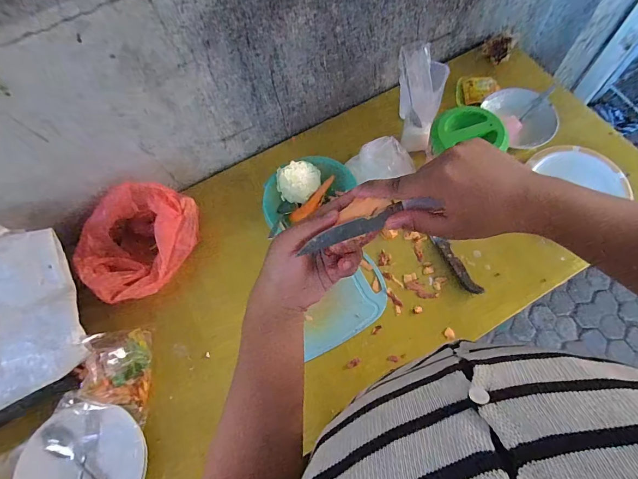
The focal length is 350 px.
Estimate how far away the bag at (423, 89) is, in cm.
72.3
